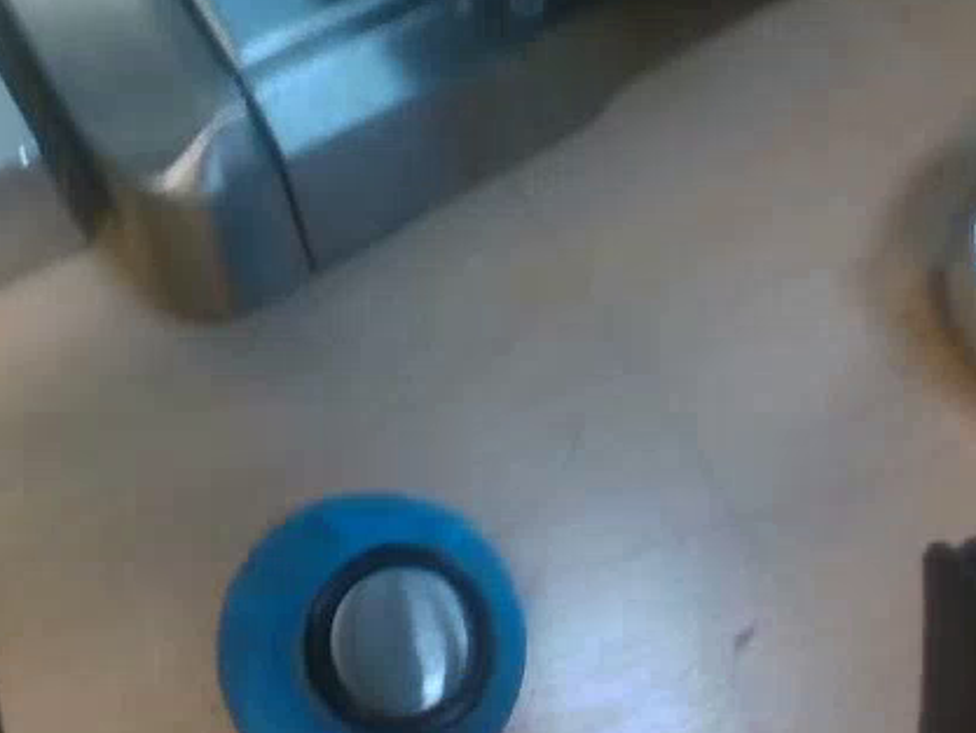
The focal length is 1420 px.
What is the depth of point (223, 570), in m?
0.240
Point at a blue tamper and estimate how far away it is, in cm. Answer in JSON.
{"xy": [375, 638], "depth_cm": 17.5}
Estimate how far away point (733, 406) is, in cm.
25.6
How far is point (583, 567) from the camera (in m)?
0.246
